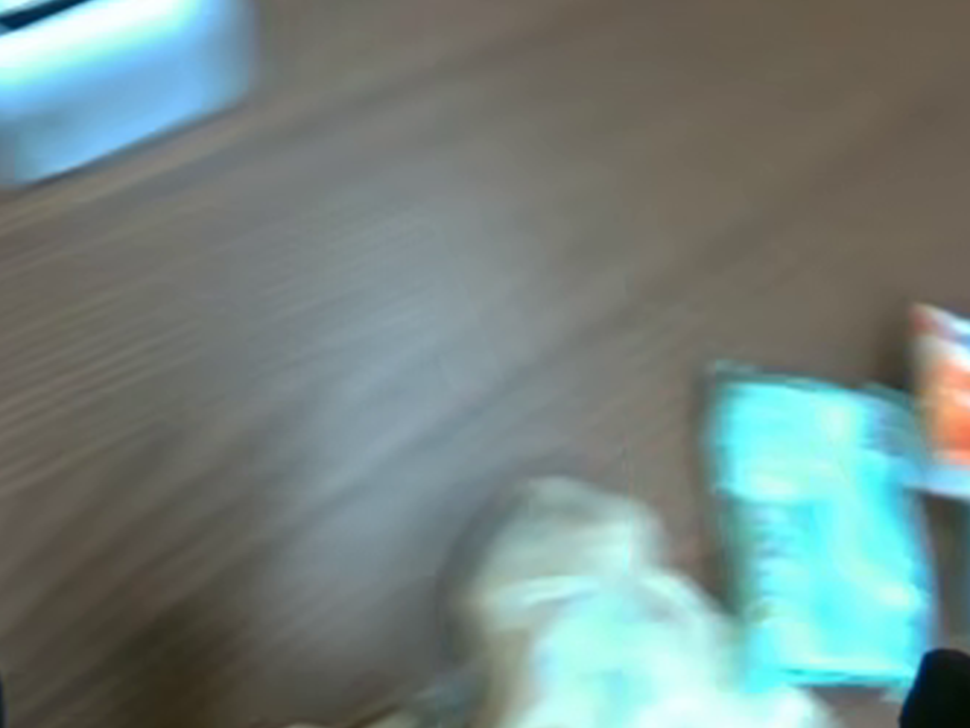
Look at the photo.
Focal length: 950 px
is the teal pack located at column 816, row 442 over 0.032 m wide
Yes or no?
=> yes
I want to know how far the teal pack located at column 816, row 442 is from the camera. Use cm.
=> 35.7 cm
